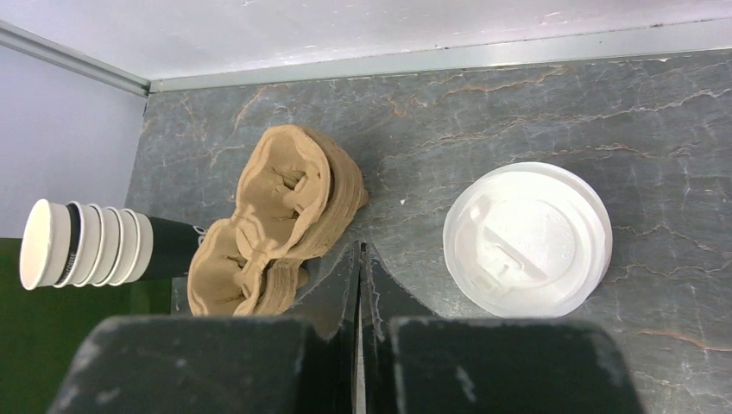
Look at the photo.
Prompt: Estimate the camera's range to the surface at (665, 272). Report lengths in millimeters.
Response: About 234 mm from the camera.

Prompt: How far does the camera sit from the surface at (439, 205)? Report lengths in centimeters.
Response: I'd say 32.5 cm.

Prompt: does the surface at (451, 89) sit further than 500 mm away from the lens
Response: no

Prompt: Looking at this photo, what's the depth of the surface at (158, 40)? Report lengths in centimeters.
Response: Looks like 50.2 cm.

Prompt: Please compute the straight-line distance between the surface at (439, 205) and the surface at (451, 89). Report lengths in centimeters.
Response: My estimate is 10.6 cm.

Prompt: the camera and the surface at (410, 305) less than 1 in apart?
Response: no

